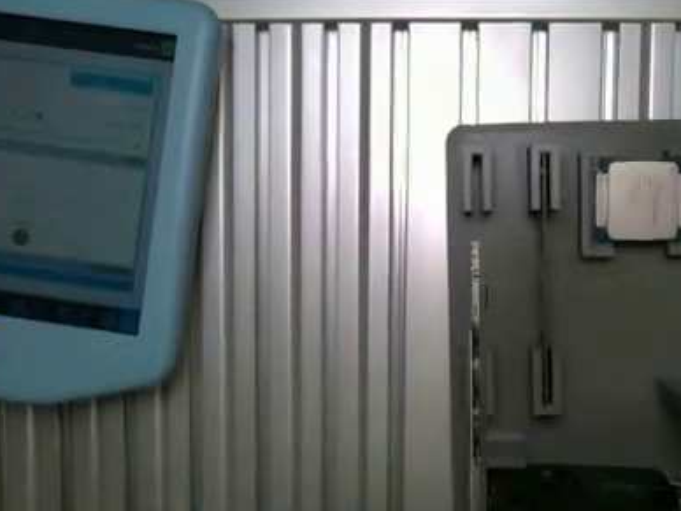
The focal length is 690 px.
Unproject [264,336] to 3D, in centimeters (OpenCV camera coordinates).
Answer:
(-4.4, 4.8, 41.8)

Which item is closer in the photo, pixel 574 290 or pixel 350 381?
pixel 574 290

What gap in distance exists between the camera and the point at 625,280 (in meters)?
0.371

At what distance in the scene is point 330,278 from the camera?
410 millimetres

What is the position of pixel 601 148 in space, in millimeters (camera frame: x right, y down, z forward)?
(145, -60, 372)

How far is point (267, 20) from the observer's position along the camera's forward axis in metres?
0.411

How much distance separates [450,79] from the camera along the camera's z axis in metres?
0.393

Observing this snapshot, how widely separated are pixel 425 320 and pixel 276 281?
0.090 meters

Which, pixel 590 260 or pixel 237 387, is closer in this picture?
pixel 590 260

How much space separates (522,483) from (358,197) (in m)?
0.182

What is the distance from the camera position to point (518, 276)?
381 millimetres

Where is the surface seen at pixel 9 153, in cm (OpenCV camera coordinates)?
(-18.1, -5.6, 40.6)

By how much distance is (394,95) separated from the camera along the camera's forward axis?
0.401 metres

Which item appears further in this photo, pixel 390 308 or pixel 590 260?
pixel 390 308

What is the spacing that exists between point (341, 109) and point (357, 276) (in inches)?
3.79

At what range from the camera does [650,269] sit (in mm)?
369

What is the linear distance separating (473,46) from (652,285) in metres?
0.170

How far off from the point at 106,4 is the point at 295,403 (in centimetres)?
24.5

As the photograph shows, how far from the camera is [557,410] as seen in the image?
1.178 feet

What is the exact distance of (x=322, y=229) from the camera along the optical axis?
0.407 meters

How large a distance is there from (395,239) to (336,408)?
106mm
